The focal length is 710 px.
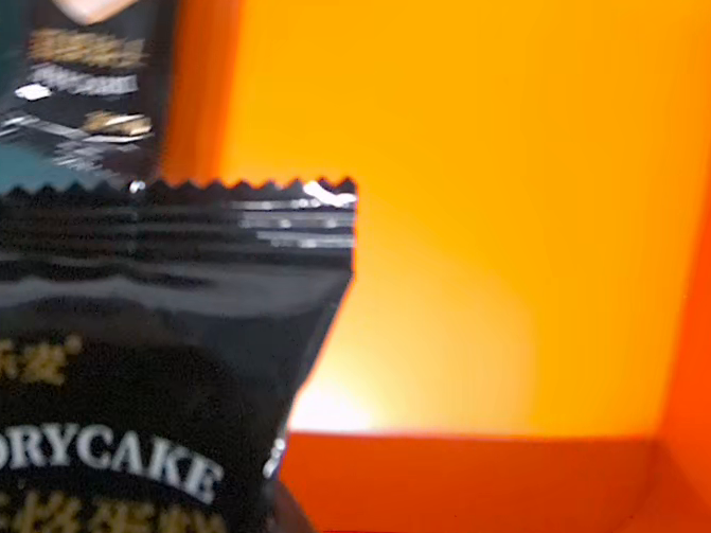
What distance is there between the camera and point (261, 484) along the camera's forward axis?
8.1cm

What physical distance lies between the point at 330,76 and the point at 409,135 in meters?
0.030

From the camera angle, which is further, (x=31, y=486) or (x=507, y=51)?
(x=507, y=51)

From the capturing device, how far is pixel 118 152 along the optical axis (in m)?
0.190

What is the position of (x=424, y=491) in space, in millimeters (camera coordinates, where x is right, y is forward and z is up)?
(17, 271, -66)

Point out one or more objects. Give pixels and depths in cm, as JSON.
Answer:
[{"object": "black cookie packet", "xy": [109, 455], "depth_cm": 7.3}]

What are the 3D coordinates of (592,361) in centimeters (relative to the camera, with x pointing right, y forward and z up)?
(6.9, 28.1, -2.5)

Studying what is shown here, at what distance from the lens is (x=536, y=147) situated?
250 mm

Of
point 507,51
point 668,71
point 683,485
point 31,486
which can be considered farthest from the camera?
point 683,485

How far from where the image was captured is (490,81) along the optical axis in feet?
0.780

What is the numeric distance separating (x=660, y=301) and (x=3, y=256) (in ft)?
0.827

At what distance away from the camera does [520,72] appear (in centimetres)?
24.1

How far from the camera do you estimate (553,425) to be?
0.283m

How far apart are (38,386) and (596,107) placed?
22.0 centimetres

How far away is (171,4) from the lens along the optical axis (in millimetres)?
184

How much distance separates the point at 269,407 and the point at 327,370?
0.538ft

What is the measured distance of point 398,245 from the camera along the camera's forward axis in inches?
9.45

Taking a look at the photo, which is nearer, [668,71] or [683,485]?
[668,71]
